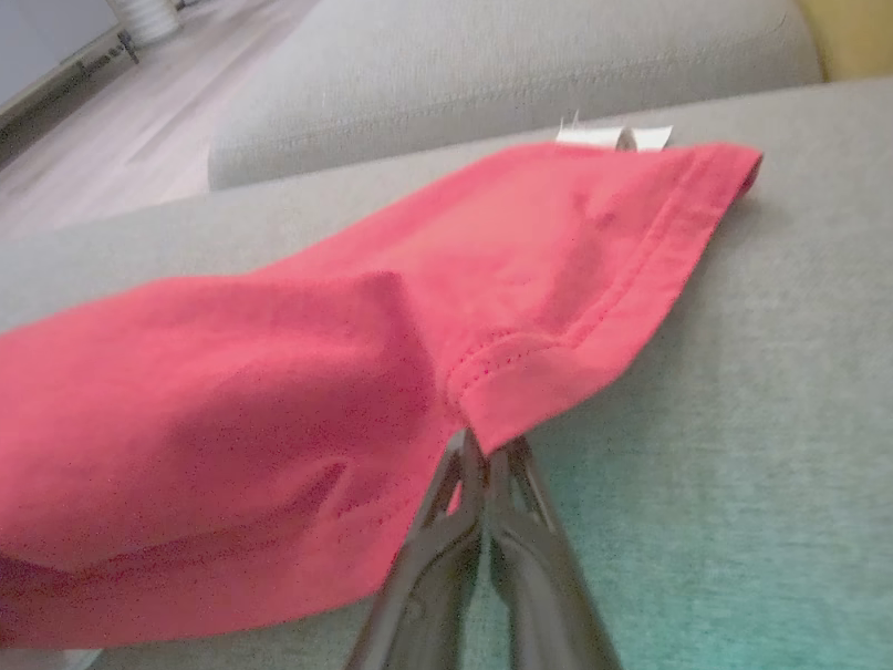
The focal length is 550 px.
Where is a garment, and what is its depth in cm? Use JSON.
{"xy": [214, 433], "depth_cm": 12.3}
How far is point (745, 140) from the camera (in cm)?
22.1
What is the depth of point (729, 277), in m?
0.17
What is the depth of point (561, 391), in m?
0.12
